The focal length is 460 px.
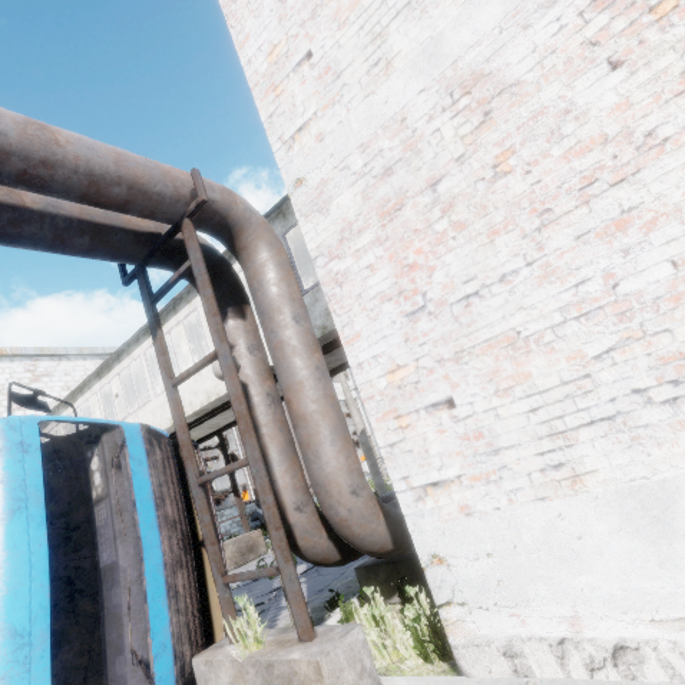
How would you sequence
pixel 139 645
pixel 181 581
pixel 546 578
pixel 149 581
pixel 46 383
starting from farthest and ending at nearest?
pixel 46 383
pixel 181 581
pixel 149 581
pixel 139 645
pixel 546 578

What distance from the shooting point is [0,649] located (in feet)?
10.6

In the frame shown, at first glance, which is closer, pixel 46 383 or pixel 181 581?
pixel 181 581

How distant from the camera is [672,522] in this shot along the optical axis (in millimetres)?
2773

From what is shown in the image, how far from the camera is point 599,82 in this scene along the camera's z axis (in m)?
3.06

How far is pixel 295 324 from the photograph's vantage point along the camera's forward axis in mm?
5139

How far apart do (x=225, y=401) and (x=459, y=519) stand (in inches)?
377

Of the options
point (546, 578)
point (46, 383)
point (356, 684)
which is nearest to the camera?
point (546, 578)

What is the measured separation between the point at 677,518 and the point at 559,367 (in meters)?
1.07

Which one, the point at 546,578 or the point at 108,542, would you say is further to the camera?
the point at 108,542

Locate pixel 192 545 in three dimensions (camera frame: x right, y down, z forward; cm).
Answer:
(-180, 243, 525)

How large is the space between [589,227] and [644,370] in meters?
0.95

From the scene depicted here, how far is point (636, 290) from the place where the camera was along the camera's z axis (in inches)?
115

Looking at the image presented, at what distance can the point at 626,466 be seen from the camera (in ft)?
9.55

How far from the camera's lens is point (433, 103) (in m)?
3.71

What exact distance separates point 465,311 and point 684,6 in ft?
6.79

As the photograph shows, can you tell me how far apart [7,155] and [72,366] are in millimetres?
20873

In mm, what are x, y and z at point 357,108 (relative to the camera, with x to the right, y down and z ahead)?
(116, -2037, 4135)

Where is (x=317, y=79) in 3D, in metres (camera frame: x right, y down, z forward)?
(-0.25, -2.45, 4.41)

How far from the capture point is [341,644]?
3519mm

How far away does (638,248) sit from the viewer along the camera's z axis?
2912mm

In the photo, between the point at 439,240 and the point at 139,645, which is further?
the point at 139,645

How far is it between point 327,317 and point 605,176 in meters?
6.69
